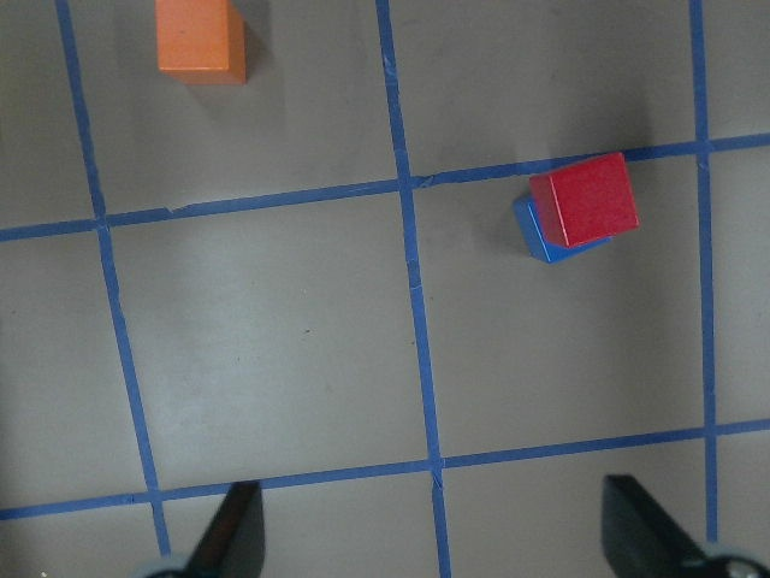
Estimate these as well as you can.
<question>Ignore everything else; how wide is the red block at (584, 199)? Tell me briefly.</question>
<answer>Approximately 5.9 cm.</answer>
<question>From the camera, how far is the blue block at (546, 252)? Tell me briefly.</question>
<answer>About 40.4 cm.</answer>
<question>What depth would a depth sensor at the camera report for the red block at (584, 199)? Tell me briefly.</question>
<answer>It's about 35.2 cm away.</answer>
